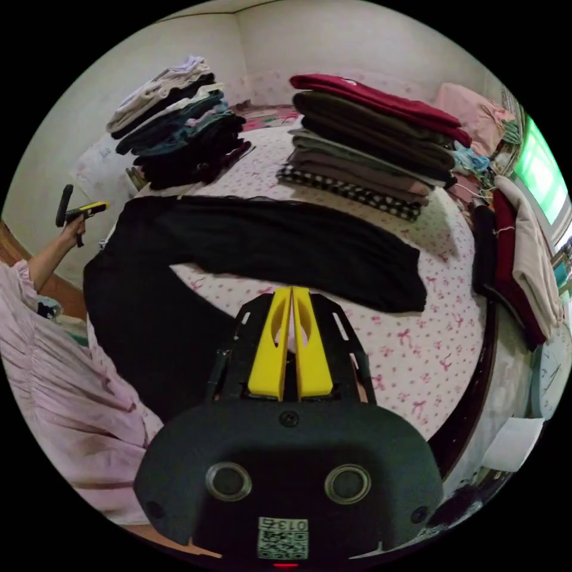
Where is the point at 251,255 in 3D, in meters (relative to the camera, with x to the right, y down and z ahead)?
(-0.070, -0.068, 0.321)

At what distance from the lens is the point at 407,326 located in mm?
248

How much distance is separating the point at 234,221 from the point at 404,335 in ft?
1.413

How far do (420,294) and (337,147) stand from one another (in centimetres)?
35.5

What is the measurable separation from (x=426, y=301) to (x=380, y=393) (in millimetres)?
197

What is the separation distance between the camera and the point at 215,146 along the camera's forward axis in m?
0.416

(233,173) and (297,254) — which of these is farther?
(233,173)

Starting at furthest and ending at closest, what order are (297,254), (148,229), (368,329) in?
(148,229) > (297,254) > (368,329)

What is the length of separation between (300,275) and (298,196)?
242 millimetres

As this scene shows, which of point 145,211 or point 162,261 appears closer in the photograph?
point 162,261

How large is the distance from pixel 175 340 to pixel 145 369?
11.2 centimetres

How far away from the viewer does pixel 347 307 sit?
27.4 cm

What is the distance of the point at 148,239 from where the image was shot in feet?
1.272

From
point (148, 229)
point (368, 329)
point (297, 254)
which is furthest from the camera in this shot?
point (148, 229)

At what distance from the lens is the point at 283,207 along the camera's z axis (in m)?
0.369

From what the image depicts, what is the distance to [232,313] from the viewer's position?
0.289 metres

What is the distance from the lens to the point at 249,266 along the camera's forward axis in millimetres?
312

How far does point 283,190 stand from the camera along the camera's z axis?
411 millimetres

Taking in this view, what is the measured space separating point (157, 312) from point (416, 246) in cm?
59.7

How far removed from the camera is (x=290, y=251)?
12.36 inches

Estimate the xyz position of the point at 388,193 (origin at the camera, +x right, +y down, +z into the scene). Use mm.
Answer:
(243, -232, 319)

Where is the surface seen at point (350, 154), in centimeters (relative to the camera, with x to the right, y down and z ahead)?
(14.5, -31.0, 29.0)

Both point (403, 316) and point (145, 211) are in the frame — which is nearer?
point (403, 316)
